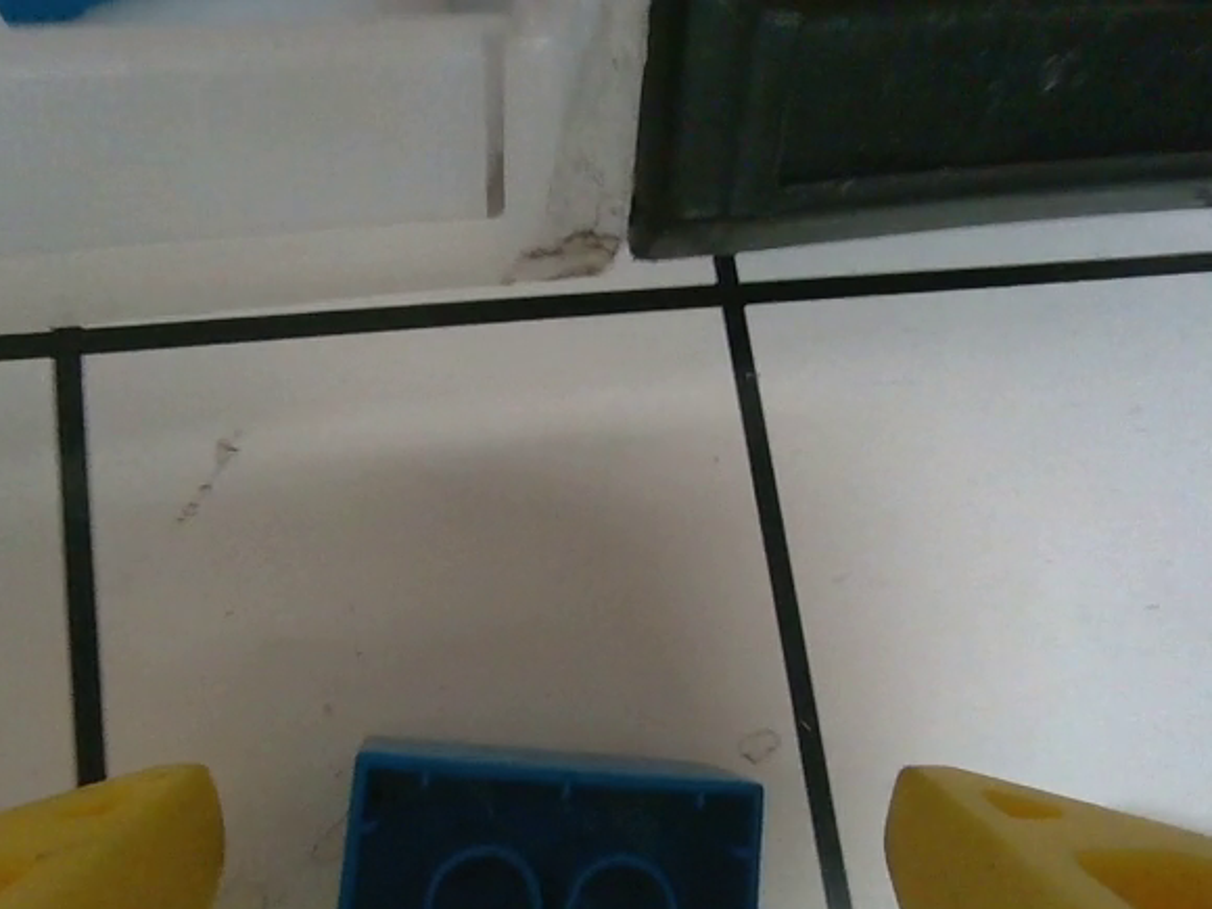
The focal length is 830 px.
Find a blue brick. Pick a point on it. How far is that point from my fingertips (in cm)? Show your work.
Where the fingertips would meet: at (551, 807), depth ≈ 9.4 cm
Blue brick: at (513, 876), depth ≈ 9.4 cm
Ahead = object depth - fingertip depth = 9.4 - 9.4 = 0.0 cm
Right of the fingertips ≈ -0.4 cm
Down from the fingertips ≈ 0.8 cm
Total distance = √(ahead² + right² + down²) = √(0.0² + (-0.4)² + 0.8²) = 0.9 cm
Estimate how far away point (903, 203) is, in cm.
10.3
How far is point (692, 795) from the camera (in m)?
0.10
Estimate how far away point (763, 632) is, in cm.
12.5
